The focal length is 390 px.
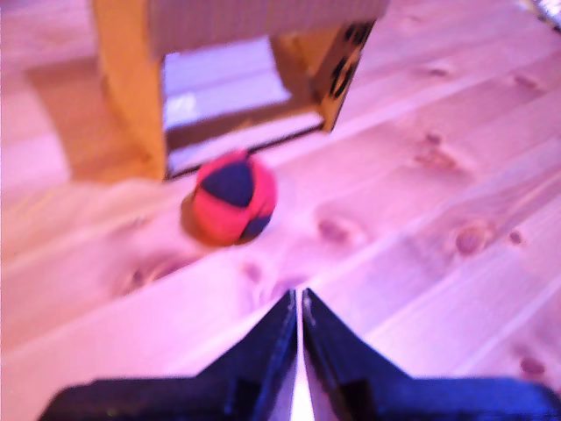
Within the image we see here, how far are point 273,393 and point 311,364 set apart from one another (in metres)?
0.026

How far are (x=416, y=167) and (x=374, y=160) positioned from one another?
3.7 centimetres

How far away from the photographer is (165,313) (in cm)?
22.9

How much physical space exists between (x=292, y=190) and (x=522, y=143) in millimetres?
244

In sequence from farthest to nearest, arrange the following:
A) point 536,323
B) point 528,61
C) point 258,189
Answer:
point 528,61 > point 536,323 > point 258,189

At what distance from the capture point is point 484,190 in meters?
0.336

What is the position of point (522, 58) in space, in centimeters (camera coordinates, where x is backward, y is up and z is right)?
(-47.4, 18.6, 28.7)

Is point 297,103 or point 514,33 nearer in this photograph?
point 297,103

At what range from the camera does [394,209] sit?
0.306 metres

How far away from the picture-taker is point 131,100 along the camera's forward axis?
267mm

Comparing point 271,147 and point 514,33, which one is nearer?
point 271,147

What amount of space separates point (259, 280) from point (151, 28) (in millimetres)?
152

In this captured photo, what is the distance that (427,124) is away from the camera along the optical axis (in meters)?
0.370

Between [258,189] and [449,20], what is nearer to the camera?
[258,189]

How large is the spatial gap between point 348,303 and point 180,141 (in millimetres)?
163

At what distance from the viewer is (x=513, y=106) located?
16.29 inches

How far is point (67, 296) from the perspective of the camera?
22.4 centimetres

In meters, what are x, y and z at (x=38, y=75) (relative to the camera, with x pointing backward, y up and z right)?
(-0.311, 0.108, -0.192)

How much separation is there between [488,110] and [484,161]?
0.077 m

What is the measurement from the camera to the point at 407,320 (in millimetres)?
256

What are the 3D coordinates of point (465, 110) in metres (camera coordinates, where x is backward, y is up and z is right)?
(-0.393, 0.102, 0.181)

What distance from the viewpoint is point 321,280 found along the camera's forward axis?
0.852ft

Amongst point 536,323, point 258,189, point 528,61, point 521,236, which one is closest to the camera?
point 258,189
